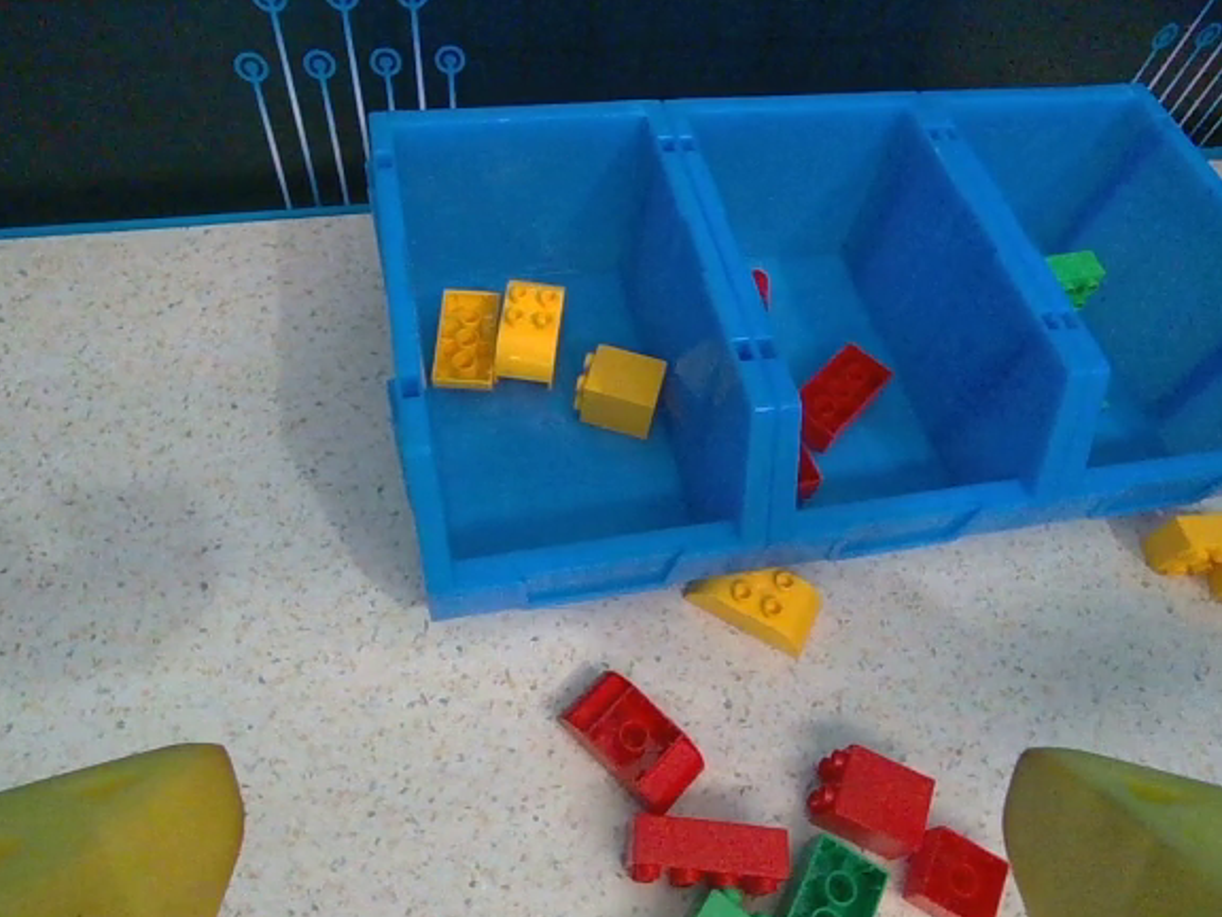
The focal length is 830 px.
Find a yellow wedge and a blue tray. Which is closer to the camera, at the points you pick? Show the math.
Yellow wedge: pixel (766, 603), depth ≈ 39.7 cm
Blue tray: pixel (565, 559), depth ≈ 36.0 cm
Depths: 36.0 < 39.7
Answer: blue tray
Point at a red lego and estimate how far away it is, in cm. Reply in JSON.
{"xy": [841, 391], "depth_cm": 46.6}
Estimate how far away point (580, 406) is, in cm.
45.5
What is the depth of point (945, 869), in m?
0.344
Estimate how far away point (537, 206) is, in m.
0.464
